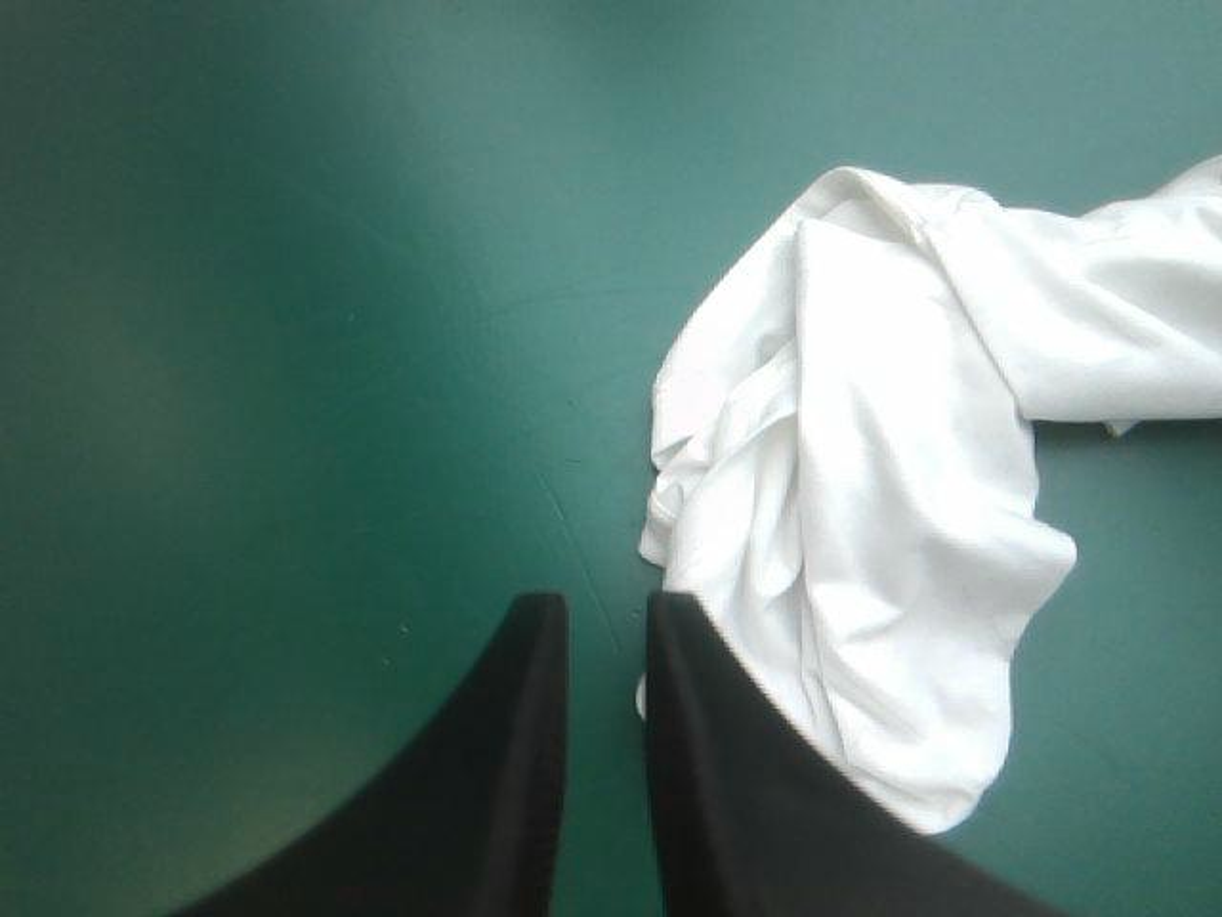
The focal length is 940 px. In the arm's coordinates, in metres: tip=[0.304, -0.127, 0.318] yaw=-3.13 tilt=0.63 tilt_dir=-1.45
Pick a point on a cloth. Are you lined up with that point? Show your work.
Cloth: at (850, 392)
Where the gripper would land if lowered vertically: (665, 663)
Error right in the picture ≈ 0.071 m
Error up in the picture ≈ 0.091 m
Picture right, in the arm's axes = (cos(yaw), sin(yaw)) = (cos(-3.13), sin(-3.13)) = (-1.000, -0.012)
Picture up, in the arm's axes = (-sin(yaw), cos(yaw)) = (0.012, -1.000)
Move = error right × picture right + error up × picture up = 0.071 × (-1.000, -0.012) + 0.091 × (0.012, -1.000) = (-0.070, -0.092) m
Target = tip + move = (0.304, -0.127) + (-0.070, -0.092) = (0.234, -0.219) m
Length of the move = √((-0.070)² + (-0.092)²) = 0.116 m
Lined up (within 0.02 m)? 0.116 ≥ 0.02, so no
